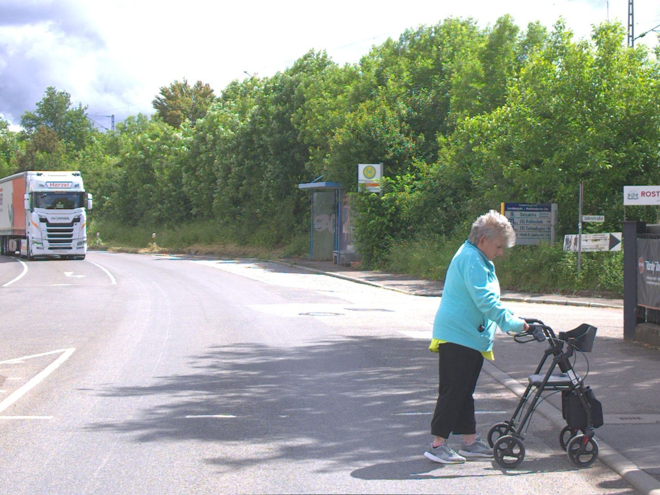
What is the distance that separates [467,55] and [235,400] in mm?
38134

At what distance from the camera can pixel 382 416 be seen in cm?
1094

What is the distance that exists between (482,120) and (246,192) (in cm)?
3413

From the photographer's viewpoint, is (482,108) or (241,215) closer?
(482,108)

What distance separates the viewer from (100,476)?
339 inches

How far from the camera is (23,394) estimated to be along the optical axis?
1233cm

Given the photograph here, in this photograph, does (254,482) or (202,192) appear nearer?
(254,482)

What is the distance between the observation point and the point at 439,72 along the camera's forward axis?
1918 inches

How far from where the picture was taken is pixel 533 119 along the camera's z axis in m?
36.1

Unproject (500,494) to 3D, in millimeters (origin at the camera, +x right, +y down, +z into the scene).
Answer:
(951, 1365, 7849)

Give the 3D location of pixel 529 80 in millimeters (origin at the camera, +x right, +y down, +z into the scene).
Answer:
(5981, -4984, 42365)

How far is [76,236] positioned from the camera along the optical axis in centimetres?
6332

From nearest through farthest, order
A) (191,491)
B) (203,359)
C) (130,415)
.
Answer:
(191,491) < (130,415) < (203,359)

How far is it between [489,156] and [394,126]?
28.6 feet

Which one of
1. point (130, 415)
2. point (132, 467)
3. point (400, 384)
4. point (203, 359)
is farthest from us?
point (203, 359)

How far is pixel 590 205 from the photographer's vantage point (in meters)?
35.9

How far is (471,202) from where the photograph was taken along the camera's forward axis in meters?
43.1

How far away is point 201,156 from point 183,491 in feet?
238

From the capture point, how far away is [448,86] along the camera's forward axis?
157 ft

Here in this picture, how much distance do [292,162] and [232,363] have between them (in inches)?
1855

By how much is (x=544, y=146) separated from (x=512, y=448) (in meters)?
28.1

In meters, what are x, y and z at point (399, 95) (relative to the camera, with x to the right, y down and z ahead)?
(2.36, -5.13, 48.16)

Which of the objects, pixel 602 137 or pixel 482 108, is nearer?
pixel 602 137
